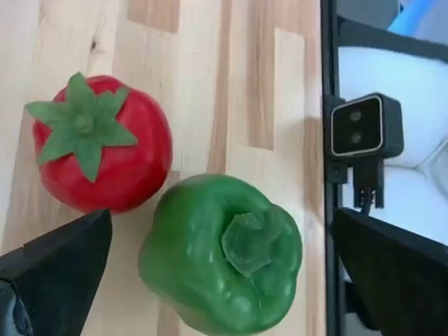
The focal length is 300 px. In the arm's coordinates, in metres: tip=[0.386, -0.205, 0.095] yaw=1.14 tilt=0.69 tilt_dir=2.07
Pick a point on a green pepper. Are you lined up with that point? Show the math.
Green pepper: pixel (219, 265)
Where the gripper would land if lowered vertically: (195, 224)
Offset right in the picture ≈ 0.009 m
Offset up in the picture ≈ -0.017 m
Picture right, in the arm's axes = (cos(yaw), sin(yaw)) = (cos(1.14), sin(1.14)) = (0.418, 0.909)
Picture up, in the arm's axes = (-sin(yaw), cos(yaw)) = (-0.909, 0.418)
Move = offset right * picture right + offset up * picture up = 0.009 * (0.418, 0.909) + (-0.017) * (-0.909, 0.418) = (0.019, 0.001) m
New position = tip + move = (0.386, -0.205) + (0.019, 0.001) = (0.405, -0.204) m
Length of the move = sqrt(0.019^2 + 0.001^2) = 0.019 m
Lined up (within 0.02 m)? 0.019 < 0.02, so yes
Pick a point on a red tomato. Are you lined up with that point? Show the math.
Red tomato: pixel (133, 168)
Where the gripper would land if lowered vertically: (195, 224)
Offset right in the picture ≈ -0.024 m
Offset up in the picture ≈ 0.024 m
Picture right, in the arm's axes = (cos(yaw), sin(yaw)) = (cos(1.14), sin(1.14)) = (0.418, 0.909)
Picture up, in the arm's axes = (-sin(yaw), cos(yaw)) = (-0.909, 0.418)
Move = offset right * picture right + offset up * picture up = -0.024 * (0.418, 0.909) + 0.024 * (-0.909, 0.418) = (-0.032, -0.012) m
New position = tip + move = (0.386, -0.205) + (-0.032, -0.012) = (0.354, -0.217) m
Length of the move = sqrt((-0.032)^2 + (-0.012)^2) = 0.034 m
Lined up (within 0.02 m)? 0.034 >= 0.02, so no
